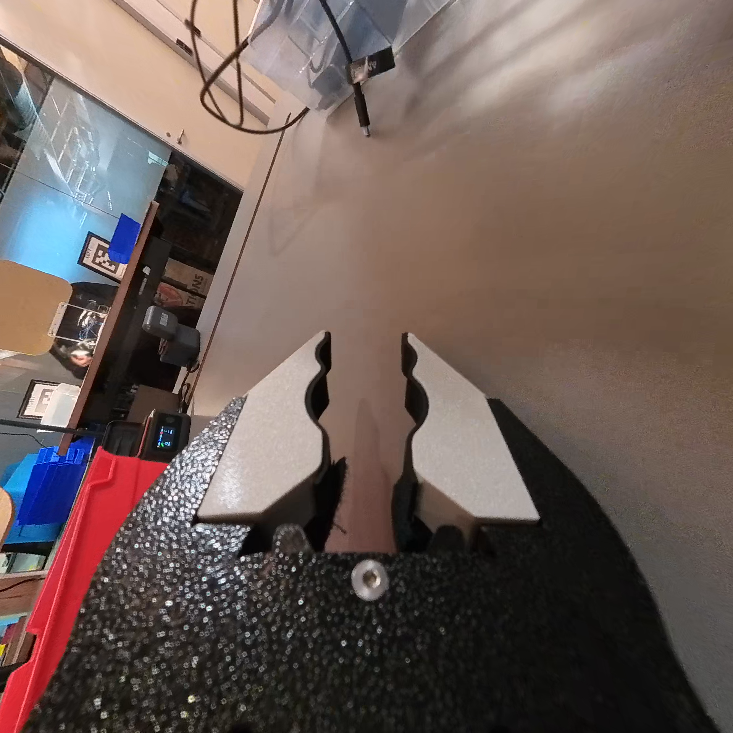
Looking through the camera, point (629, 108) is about 4.5 inches away.
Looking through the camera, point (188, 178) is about 133.9 inches away.
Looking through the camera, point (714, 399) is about 3.1 inches away.
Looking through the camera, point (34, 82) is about 104.2 inches away.
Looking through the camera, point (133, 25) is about 117.0 inches away.
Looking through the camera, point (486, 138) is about 6.5 inches away.
